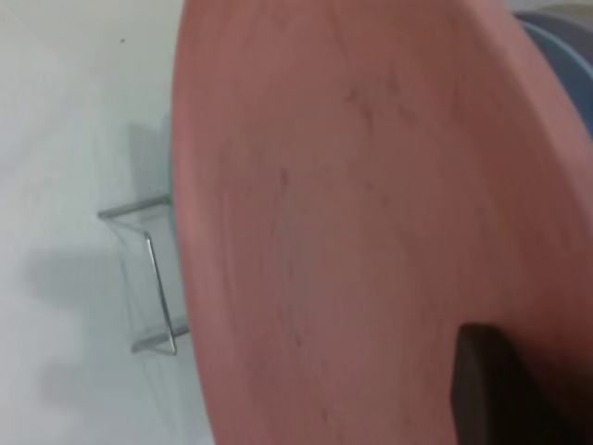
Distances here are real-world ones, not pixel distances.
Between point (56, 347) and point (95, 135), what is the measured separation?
130mm

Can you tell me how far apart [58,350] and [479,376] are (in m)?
0.30

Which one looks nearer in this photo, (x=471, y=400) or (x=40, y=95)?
(x=471, y=400)

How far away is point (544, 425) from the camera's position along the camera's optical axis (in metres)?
0.09

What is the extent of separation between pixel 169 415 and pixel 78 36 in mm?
245

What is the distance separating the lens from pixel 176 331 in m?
0.37

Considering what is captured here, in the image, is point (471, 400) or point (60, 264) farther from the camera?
point (60, 264)

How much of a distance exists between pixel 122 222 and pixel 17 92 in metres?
0.10

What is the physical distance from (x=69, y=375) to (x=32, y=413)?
0.094 feet

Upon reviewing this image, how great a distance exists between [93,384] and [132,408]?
30 millimetres

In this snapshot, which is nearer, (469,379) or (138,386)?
(469,379)

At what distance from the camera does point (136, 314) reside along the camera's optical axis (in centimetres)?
35.9

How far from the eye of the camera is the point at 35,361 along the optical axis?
333 mm

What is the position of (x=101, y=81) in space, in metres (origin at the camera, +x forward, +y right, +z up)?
(0.355, -0.119, 0.091)

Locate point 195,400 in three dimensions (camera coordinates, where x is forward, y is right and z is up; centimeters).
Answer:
(37.4, -6.4, -11.4)

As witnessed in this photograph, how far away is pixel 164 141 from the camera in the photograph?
371 mm

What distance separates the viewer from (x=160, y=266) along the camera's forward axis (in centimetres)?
36.7

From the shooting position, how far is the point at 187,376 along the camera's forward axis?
0.37m

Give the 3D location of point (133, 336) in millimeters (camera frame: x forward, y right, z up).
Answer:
(358, -99, -69)

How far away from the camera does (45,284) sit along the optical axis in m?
0.34

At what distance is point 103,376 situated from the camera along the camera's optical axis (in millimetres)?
349
